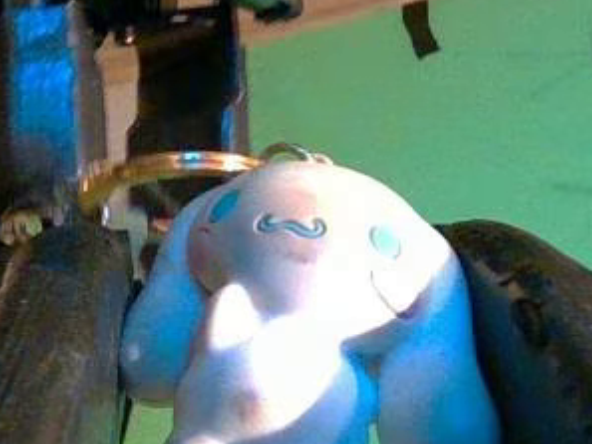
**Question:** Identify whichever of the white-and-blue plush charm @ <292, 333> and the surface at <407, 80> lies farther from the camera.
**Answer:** Farther: the surface at <407, 80>

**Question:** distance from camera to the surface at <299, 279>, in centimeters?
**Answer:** That's 8.1cm.

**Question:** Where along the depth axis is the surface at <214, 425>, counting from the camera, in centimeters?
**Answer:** Estimated at 7.7cm.

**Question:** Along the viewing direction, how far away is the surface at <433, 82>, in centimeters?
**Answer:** Close to 52.3cm.

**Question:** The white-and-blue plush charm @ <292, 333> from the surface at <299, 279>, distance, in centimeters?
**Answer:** Somewhere around 0.6cm.

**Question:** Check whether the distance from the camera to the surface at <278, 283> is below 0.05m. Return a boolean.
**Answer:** false

